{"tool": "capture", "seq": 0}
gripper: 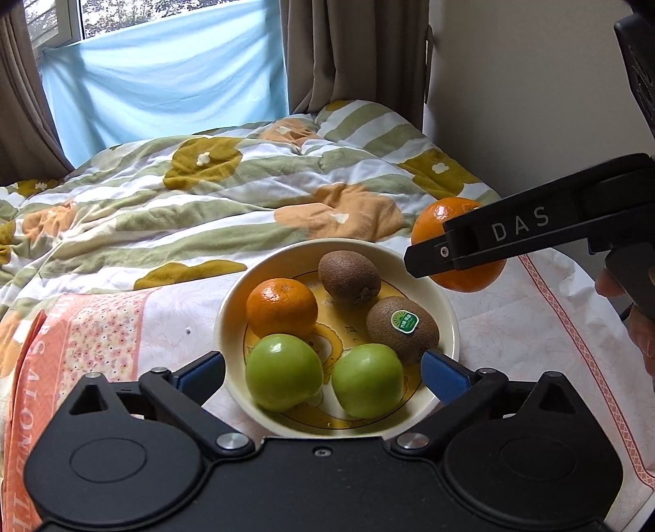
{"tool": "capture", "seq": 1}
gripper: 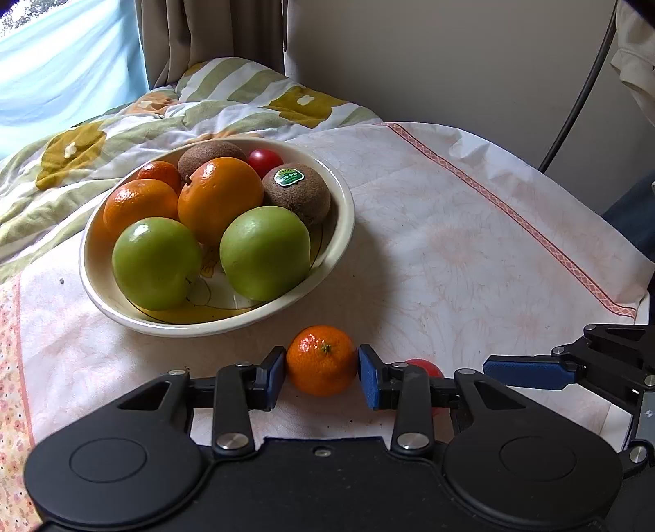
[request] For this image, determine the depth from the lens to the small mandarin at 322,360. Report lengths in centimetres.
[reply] About 13 cm.
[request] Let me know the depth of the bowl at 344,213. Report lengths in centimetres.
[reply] Maybe 20 cm.
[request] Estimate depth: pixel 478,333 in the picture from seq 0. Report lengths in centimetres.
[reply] About 27 cm.
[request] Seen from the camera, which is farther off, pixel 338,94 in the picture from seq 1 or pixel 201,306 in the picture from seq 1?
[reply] My answer is pixel 338,94 in the picture from seq 1.
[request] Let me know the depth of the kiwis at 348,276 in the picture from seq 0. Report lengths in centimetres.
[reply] 26 cm or so.
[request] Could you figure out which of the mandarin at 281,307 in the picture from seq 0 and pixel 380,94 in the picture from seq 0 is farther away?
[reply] Pixel 380,94 in the picture from seq 0, it's more distant.
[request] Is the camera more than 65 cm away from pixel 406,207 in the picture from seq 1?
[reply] no
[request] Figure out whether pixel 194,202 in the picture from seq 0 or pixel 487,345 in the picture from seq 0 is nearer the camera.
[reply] Pixel 487,345 in the picture from seq 0.
